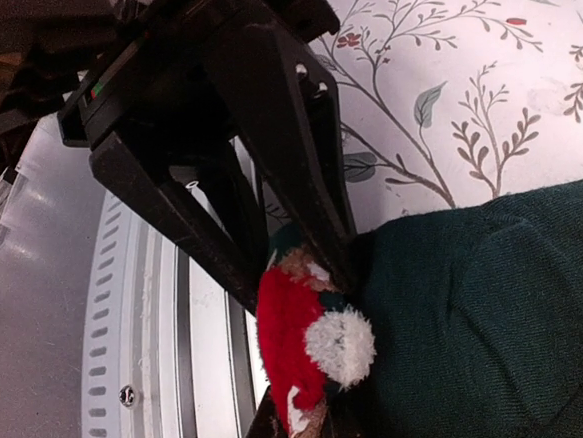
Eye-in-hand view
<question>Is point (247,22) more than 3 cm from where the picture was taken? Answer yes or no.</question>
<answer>yes</answer>
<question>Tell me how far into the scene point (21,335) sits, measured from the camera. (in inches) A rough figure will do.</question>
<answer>9 in</answer>
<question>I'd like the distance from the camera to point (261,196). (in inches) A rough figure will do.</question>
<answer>6 in</answer>
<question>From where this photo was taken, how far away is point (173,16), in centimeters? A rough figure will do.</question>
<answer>8 cm</answer>
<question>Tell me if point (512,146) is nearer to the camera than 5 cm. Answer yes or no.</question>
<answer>no</answer>
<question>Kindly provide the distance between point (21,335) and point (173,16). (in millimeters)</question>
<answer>287 mm</answer>
